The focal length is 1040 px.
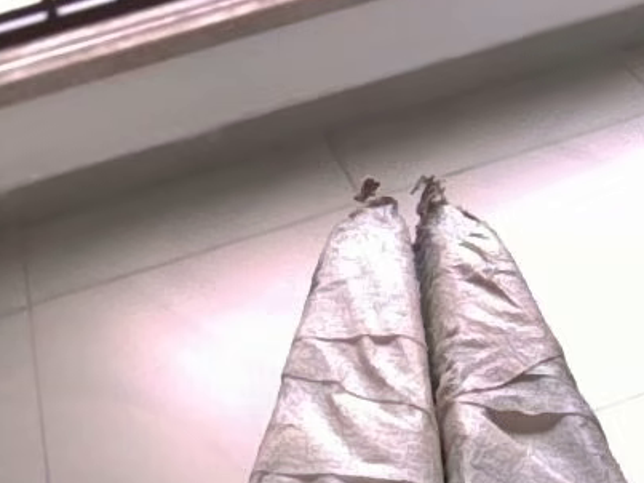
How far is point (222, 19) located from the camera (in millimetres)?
1856

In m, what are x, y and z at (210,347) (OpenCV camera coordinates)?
(-0.168, 0.165, 1.580)

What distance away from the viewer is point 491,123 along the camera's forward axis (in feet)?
6.221

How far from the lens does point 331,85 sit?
6.502 ft

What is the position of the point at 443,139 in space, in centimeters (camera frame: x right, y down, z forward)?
(22.5, -18.3, 188.9)

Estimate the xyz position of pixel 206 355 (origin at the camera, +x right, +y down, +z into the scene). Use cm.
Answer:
(-17.2, 17.6, 157.0)

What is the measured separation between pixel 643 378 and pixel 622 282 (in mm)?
187

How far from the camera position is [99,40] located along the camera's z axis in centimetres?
188.3

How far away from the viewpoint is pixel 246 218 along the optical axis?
5.895 feet

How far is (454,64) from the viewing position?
6.614ft

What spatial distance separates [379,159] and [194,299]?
1.457ft

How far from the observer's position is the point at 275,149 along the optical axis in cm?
192.9

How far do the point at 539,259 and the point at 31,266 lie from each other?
86.5 cm

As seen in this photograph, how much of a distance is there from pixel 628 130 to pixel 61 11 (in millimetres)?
1063

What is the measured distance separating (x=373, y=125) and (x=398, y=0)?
0.235 metres

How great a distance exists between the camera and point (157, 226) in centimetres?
182.0

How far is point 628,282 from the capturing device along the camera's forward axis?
156.9 centimetres
